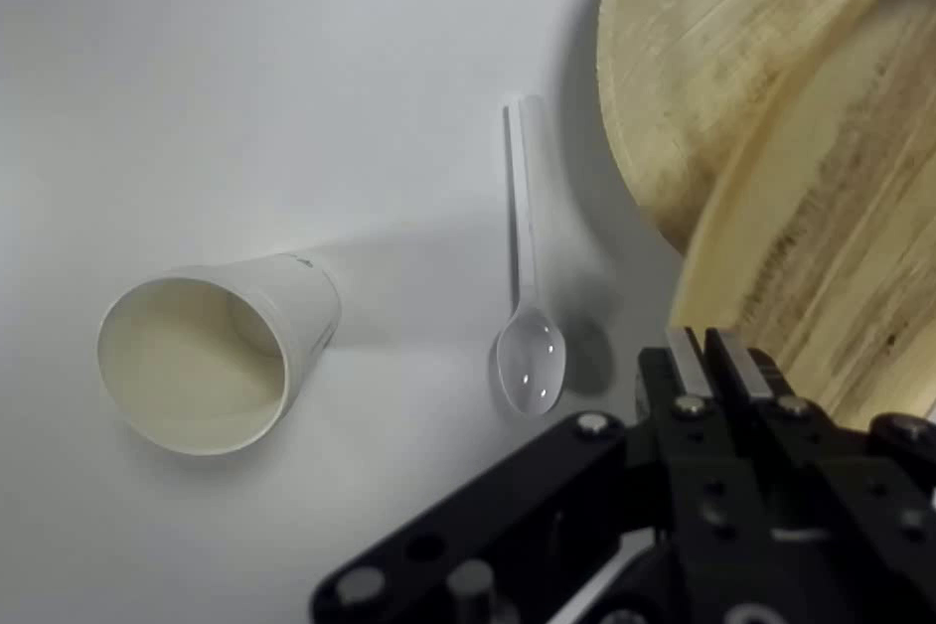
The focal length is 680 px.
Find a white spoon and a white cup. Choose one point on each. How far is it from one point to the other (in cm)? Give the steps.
White spoon: pixel (530, 344), depth ~ 36.7 cm
White cup: pixel (216, 331), depth ~ 33.5 cm
Offset in the image plane ~ 15.3 cm
Depth offset = 36.7 - 33.5 = 3.2 cm
Distance = sqrt(offset in the image plane**2 + depth offset**2) = sqrt(15.3**2 + 3.2**2) = 15.6 cm
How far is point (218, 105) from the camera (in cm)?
34.6
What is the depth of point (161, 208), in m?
0.36
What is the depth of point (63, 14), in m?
0.34
